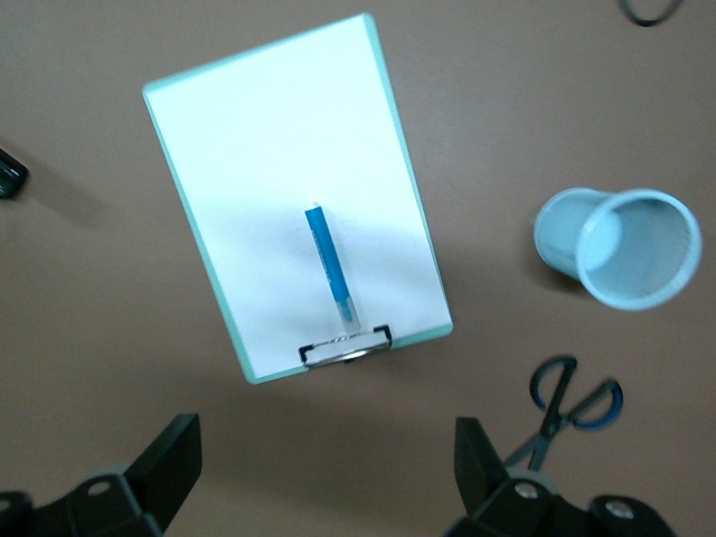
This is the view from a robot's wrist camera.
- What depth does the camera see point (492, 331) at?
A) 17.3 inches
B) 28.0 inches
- A)
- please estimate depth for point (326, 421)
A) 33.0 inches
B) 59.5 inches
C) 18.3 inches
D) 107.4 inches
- C)
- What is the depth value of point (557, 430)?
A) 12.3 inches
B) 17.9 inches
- B)
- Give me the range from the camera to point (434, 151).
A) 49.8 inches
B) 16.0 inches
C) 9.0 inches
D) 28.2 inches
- B)
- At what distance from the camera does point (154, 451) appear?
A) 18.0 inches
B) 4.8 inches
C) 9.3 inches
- B)
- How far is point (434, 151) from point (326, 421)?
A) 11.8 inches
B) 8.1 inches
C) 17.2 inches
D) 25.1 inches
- A)
